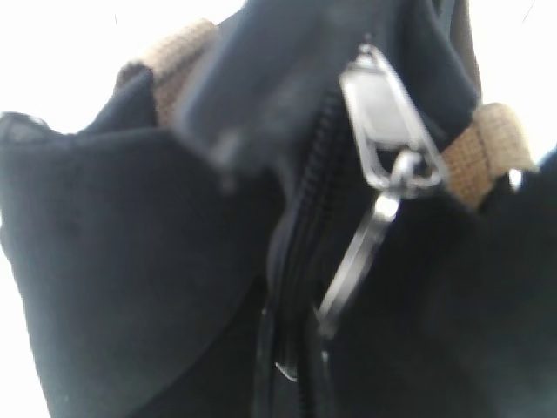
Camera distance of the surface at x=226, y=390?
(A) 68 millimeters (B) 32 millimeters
(A) 68 millimeters
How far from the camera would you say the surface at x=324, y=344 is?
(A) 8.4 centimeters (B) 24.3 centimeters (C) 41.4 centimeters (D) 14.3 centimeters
(A) 8.4 centimeters
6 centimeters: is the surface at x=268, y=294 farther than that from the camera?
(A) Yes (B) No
(A) Yes
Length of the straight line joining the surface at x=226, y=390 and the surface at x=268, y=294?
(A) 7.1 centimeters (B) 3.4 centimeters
(B) 3.4 centimeters
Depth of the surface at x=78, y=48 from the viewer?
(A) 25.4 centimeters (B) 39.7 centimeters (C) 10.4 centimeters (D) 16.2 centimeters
(B) 39.7 centimeters
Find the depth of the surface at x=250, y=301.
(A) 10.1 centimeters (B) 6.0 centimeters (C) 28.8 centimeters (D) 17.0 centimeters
(A) 10.1 centimeters
